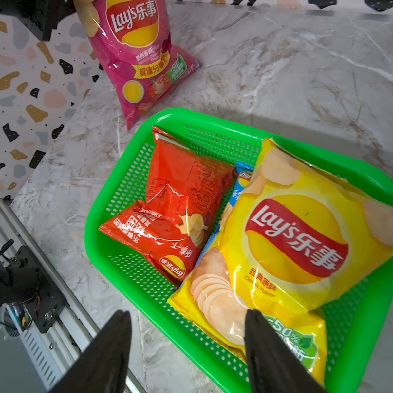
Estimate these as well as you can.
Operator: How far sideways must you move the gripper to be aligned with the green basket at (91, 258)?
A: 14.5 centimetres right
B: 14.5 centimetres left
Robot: B
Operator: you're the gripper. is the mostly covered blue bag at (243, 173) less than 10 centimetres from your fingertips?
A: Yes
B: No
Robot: B
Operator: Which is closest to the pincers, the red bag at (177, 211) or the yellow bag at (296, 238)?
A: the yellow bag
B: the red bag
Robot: A
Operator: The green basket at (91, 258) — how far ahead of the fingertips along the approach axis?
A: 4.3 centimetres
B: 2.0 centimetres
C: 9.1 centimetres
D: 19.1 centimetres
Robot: D
